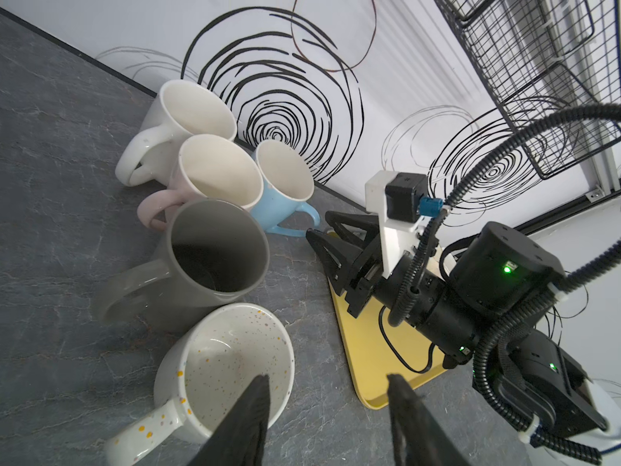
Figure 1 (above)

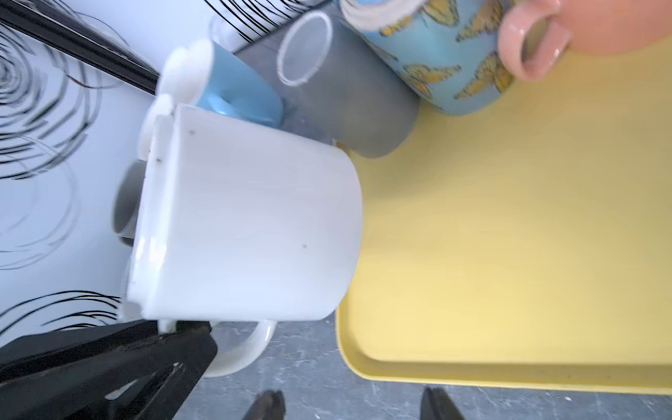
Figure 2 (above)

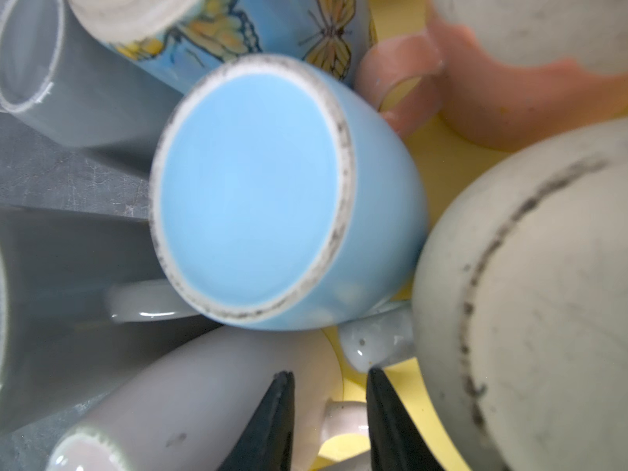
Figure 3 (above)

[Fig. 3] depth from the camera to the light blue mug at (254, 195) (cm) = 5.8
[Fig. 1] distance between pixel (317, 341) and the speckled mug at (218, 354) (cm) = 14.0
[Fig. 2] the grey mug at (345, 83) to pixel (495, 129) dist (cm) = 11.1
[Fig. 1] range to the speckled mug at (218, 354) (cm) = 27.7
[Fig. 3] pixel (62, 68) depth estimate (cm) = 10.4
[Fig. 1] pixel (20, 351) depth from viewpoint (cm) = 20.4
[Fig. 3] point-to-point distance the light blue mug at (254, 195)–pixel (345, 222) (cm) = 2.1
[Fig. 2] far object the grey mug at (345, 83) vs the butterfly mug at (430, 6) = grey mug
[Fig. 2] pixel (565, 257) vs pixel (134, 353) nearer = pixel (134, 353)
